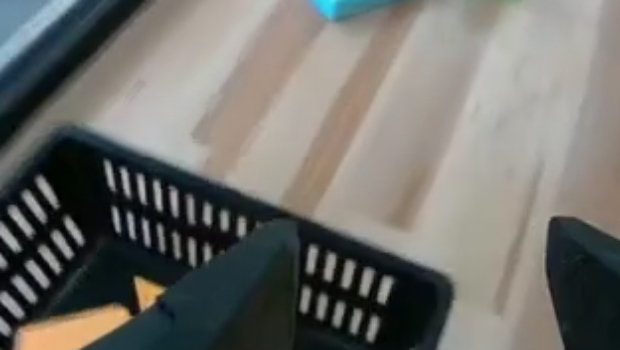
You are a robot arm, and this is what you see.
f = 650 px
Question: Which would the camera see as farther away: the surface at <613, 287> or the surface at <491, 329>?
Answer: the surface at <491, 329>

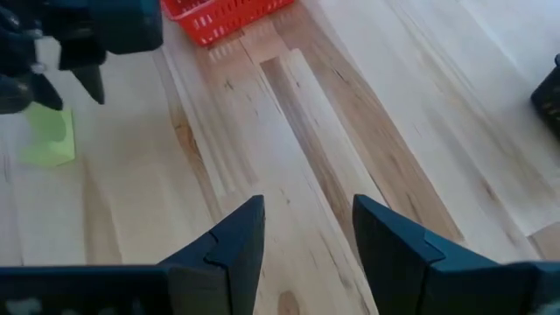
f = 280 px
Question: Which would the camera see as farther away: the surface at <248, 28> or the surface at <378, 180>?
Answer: the surface at <248, 28>

